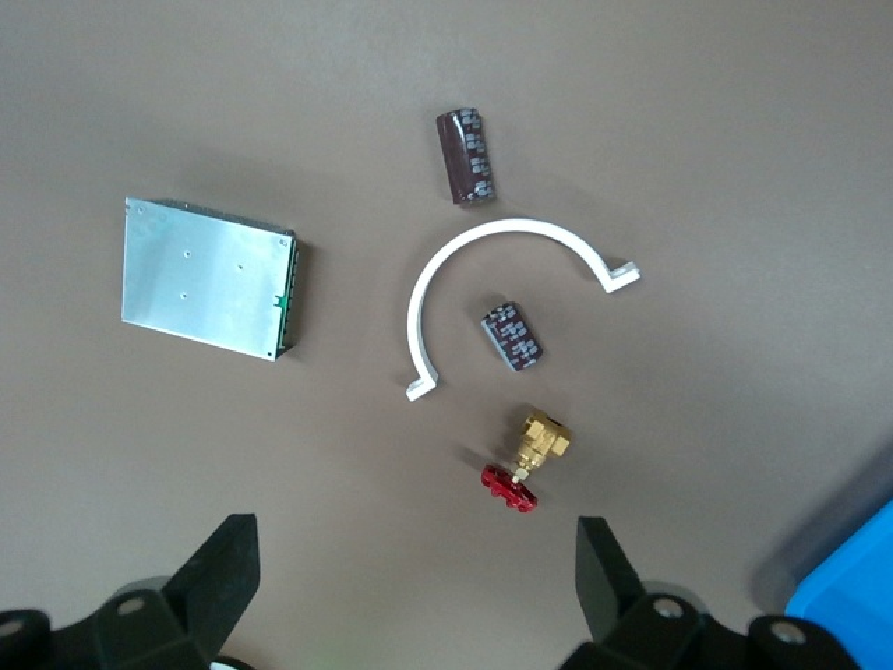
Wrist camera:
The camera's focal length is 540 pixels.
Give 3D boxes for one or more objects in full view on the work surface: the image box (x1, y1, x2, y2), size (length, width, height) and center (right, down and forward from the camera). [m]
- brass valve: [511, 410, 572, 482], [0.055, 0.035, 0.028], [0.071, 0.089, 0.439] m

